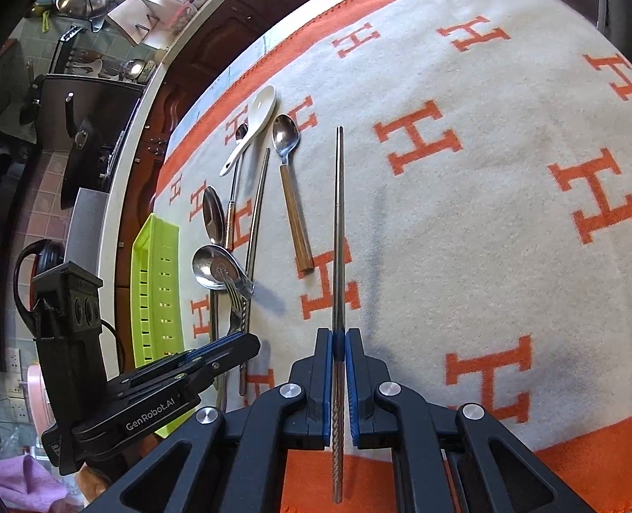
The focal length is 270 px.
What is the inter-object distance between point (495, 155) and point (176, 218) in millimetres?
398

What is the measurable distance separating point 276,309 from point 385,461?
0.131 meters

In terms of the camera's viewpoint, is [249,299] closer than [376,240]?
No

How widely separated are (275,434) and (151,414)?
93 mm

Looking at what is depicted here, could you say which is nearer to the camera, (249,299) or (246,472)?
(246,472)

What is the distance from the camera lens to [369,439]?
2.45 inches

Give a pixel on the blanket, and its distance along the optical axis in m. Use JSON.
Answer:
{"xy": [478, 235], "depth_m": 0.116}

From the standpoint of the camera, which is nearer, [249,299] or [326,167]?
[326,167]

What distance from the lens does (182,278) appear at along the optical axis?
12.62 inches

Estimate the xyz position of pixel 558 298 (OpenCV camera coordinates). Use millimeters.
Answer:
(110, 17, 85)

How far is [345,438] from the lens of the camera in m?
0.142

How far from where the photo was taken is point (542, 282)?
9.1 cm

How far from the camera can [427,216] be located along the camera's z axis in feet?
0.443

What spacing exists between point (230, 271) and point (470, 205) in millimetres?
188

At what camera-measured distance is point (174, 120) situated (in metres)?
0.697

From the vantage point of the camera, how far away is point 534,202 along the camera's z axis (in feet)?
0.321

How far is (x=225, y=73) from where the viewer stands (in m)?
0.395

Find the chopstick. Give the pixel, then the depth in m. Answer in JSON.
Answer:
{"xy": [338, 243], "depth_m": 0.131}

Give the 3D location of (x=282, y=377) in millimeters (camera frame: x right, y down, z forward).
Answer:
(-26, 89, 184)
